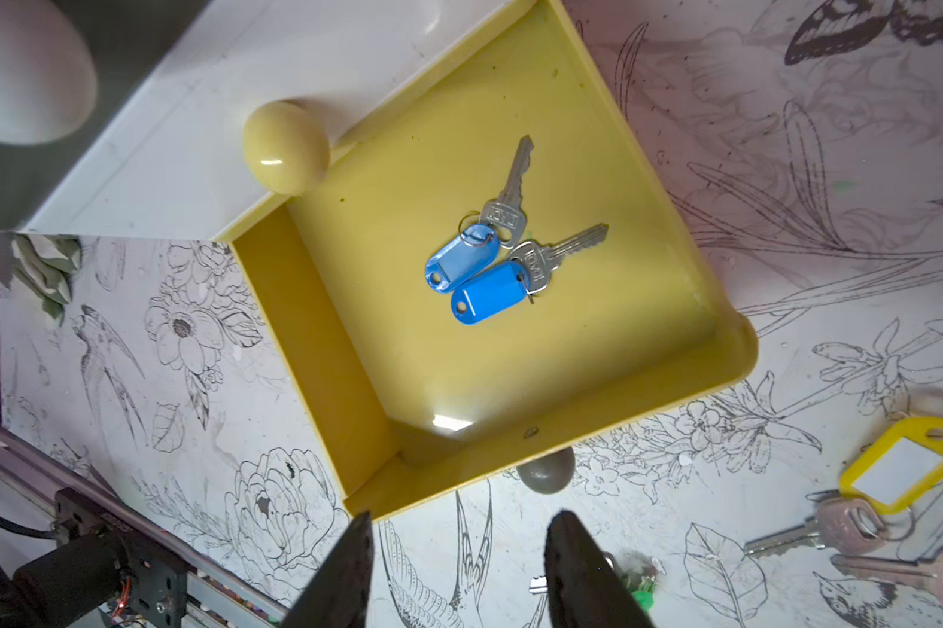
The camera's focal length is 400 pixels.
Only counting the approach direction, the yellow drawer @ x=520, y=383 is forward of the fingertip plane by 0.12 meters.
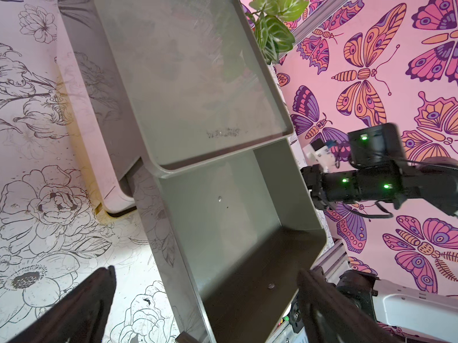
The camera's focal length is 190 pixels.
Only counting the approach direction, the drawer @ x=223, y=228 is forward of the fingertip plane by 0.10 meters.
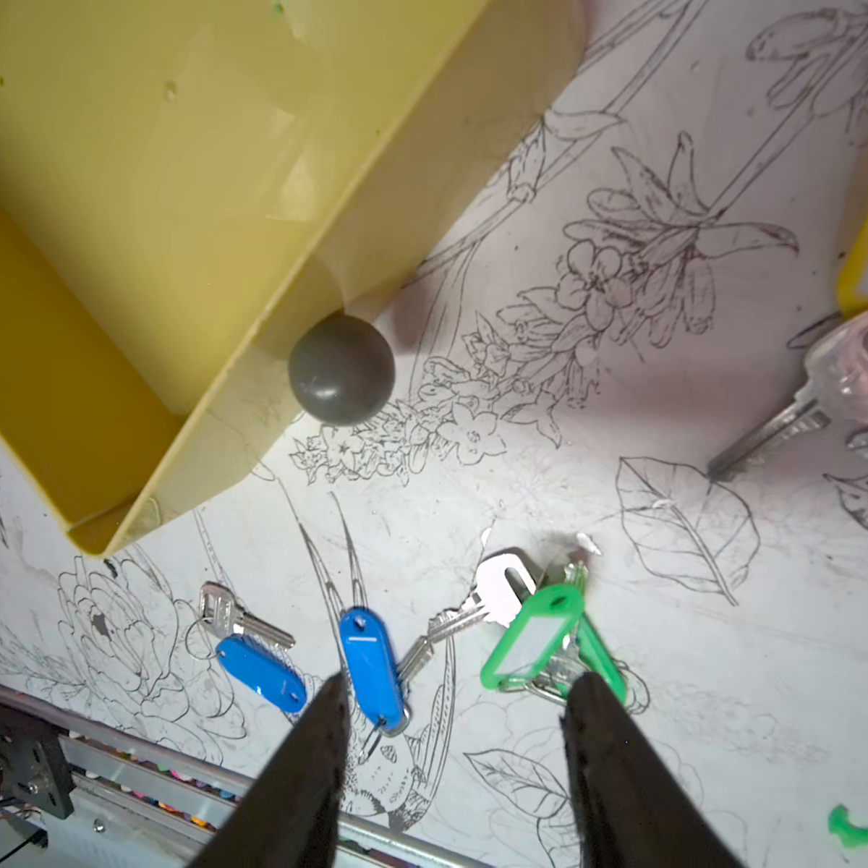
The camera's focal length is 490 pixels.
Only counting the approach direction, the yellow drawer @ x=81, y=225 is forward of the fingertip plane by 0.14 meters.
